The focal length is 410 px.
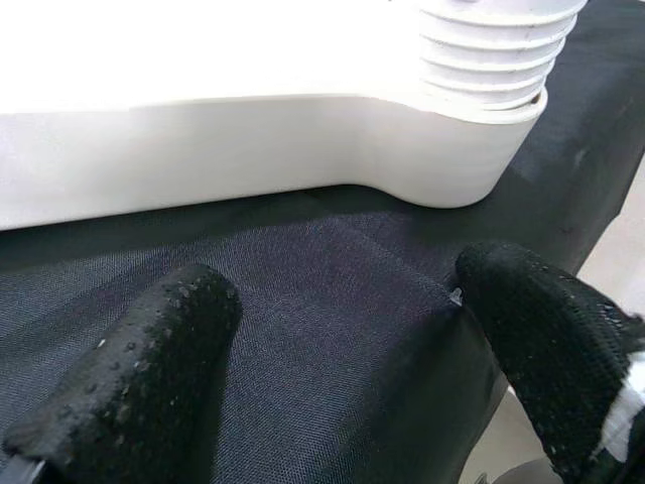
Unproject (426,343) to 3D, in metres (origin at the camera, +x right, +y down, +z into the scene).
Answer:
(0.026, 0.026, 0.103)

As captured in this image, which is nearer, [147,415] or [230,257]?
[147,415]

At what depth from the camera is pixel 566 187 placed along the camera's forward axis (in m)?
0.150

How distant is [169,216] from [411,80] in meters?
0.082

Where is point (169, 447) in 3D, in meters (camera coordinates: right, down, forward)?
(-0.026, 0.034, 0.068)

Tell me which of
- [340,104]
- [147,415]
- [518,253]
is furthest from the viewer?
[340,104]

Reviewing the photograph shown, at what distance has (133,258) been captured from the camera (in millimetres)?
117

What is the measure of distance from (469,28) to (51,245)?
0.417 ft

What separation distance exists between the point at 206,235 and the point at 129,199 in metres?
0.024

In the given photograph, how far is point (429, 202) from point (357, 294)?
1.82 inches

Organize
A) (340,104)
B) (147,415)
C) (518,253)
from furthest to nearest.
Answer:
(340,104), (518,253), (147,415)

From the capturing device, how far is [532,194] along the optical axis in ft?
0.468

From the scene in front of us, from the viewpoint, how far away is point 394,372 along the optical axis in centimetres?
9.8

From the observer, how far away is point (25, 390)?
0.090 m

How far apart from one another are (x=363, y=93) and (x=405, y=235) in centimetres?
4.6

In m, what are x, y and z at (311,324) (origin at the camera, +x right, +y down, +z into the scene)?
(-0.003, 0.022, 0.107)

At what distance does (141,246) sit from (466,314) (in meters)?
0.093

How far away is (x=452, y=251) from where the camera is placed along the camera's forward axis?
12.7 cm

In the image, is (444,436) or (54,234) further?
(54,234)

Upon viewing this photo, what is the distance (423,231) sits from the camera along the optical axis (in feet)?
0.433

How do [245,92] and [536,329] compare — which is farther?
[245,92]

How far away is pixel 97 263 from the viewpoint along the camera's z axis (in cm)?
11.6

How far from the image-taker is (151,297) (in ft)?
0.248
